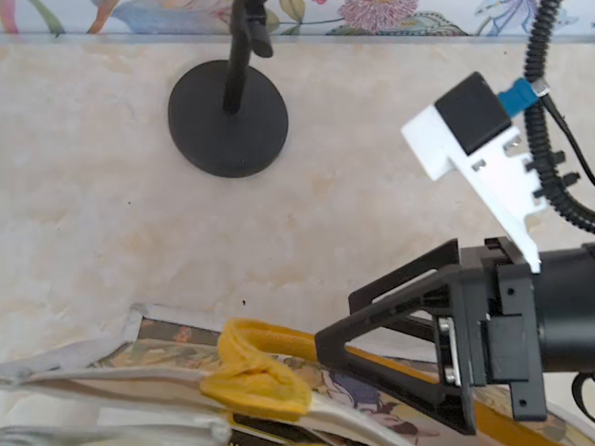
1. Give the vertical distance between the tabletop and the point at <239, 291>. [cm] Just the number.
0.0
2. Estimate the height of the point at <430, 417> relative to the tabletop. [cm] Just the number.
19.3
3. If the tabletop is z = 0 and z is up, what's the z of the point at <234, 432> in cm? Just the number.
21.2
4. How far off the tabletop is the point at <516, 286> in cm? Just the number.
22.5
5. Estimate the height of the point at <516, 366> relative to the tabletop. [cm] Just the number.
21.6
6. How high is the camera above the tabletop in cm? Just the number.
38.2
